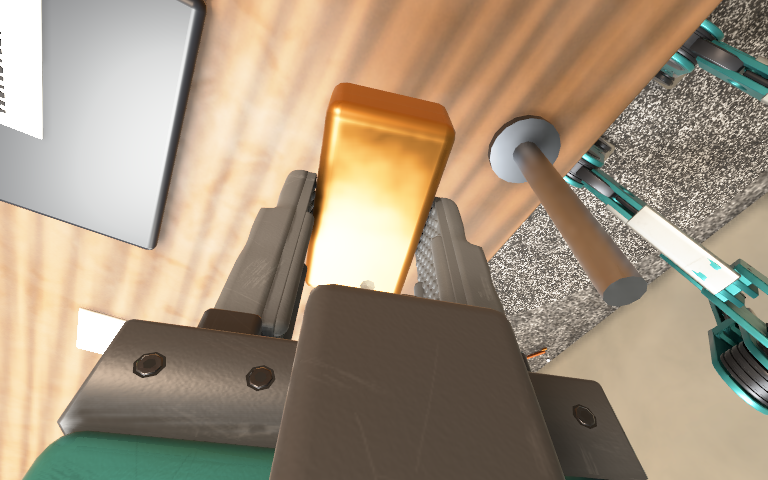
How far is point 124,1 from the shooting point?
0.188 metres

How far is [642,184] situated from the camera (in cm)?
110.8

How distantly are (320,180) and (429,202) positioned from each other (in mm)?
41

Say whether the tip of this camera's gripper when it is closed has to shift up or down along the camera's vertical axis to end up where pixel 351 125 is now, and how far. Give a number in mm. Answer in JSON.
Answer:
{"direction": "up", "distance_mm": 26}

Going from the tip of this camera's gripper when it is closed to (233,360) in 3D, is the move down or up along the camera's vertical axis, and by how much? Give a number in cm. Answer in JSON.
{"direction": "down", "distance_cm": 3.2}

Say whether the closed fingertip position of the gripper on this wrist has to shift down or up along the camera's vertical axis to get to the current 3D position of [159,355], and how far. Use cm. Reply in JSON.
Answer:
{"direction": "down", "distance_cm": 3.0}

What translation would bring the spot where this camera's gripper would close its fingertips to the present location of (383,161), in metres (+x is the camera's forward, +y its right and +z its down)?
(-0.025, 0.006, -0.016)

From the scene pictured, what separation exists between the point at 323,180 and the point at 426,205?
0.129 feet

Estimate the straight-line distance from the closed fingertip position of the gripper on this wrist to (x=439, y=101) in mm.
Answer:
108

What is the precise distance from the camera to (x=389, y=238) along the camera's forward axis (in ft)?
0.503

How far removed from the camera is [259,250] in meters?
0.104

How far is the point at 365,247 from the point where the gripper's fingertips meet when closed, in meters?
0.014

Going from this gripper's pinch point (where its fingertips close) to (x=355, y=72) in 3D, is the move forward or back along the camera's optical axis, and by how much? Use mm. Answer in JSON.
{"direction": "forward", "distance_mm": 61}

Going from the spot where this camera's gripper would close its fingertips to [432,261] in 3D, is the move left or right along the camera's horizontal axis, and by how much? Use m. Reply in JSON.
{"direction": "right", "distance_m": 0.023}

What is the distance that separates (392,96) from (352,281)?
3.05 inches

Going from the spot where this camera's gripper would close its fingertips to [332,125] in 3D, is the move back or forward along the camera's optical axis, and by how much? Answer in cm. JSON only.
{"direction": "back", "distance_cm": 3.2}

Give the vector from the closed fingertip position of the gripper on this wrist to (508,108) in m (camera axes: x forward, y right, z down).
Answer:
(0.074, 0.081, -0.069)

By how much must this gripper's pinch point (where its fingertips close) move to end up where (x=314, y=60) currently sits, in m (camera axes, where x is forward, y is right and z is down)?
(0.057, -0.033, -0.090)

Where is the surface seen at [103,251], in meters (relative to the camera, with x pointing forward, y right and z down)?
(0.295, -0.216, 0.009)

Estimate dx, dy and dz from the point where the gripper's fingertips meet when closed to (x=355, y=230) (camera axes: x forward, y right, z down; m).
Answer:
(-0.007, -0.005, 0.007)
